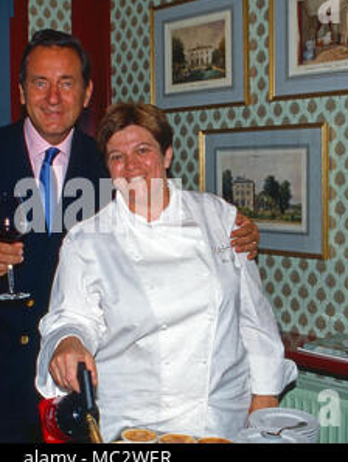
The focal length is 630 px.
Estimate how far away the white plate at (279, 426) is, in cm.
125.2
